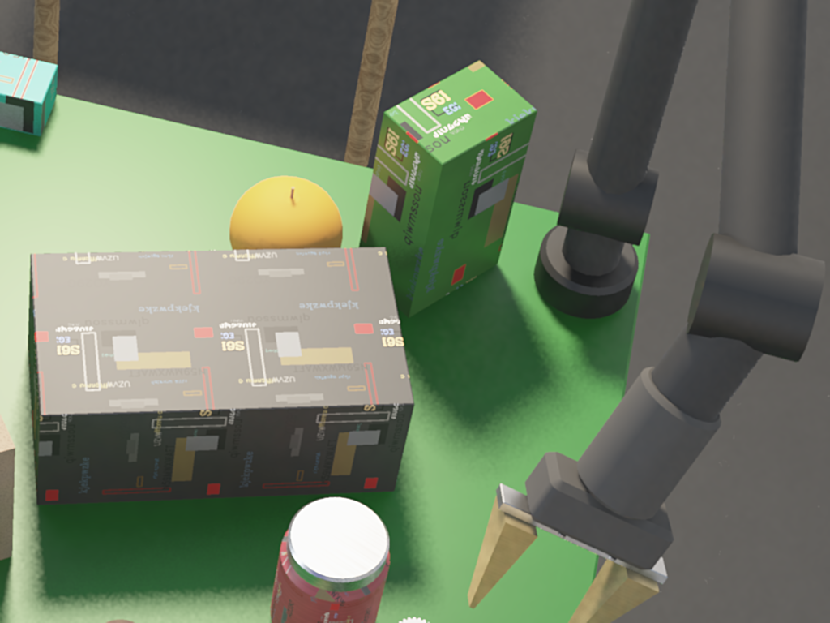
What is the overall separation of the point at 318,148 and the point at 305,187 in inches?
42.49

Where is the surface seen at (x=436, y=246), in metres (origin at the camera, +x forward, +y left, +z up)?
(1.691, -0.015, 0.047)

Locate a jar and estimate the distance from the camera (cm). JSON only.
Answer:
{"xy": [331, 564], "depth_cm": 147.6}

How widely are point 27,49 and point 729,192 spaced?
5.468 ft

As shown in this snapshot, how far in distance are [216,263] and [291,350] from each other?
89 mm

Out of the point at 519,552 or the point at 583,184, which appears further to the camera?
the point at 583,184

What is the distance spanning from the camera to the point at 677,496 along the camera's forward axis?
8.287ft

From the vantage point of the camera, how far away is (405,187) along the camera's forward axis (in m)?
1.66

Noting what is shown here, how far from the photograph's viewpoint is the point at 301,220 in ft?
5.53

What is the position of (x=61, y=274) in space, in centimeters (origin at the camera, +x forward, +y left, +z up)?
(158.8, 23.7, 2.5)

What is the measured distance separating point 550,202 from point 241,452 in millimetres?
1254

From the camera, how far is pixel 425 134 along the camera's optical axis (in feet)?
5.34

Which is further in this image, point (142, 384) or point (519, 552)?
point (142, 384)

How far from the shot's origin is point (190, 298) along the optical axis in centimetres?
159.1

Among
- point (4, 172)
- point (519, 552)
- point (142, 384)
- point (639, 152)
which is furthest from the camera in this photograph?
point (4, 172)

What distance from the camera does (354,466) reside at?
5.268ft

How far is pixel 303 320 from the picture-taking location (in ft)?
5.22

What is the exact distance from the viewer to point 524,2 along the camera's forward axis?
3.00 metres
